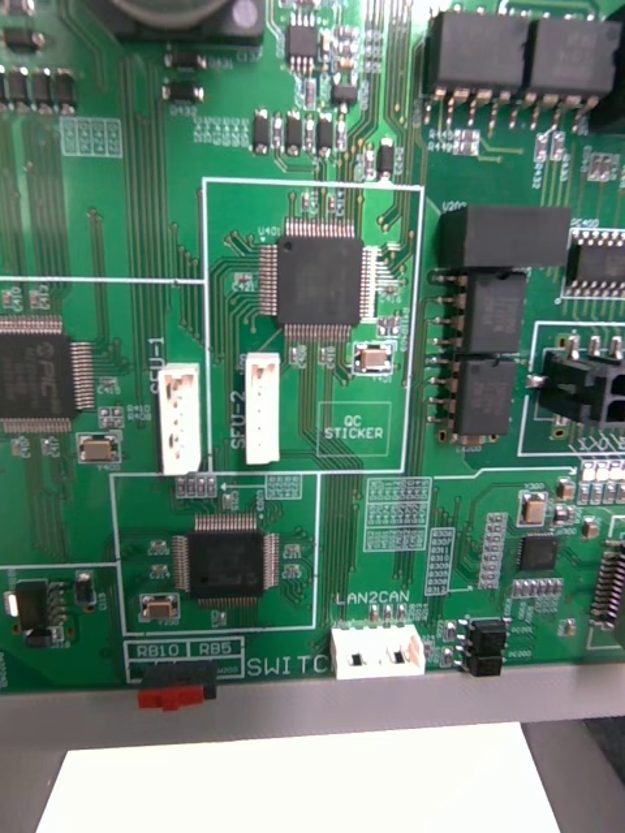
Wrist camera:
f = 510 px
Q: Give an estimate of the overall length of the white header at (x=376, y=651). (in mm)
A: about 13 mm
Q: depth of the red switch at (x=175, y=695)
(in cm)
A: about 6.6 cm
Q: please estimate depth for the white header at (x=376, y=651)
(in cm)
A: about 7.1 cm
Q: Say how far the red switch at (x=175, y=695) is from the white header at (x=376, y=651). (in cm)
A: about 2.8 cm
